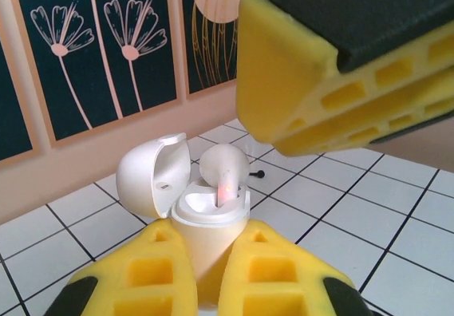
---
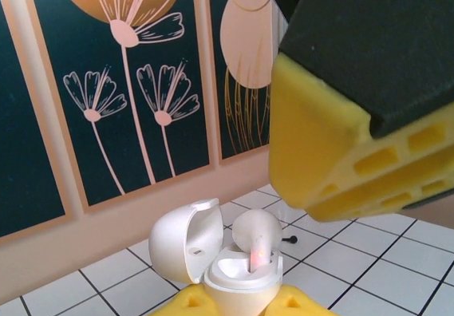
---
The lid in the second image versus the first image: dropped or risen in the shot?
dropped
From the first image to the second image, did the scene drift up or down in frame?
down
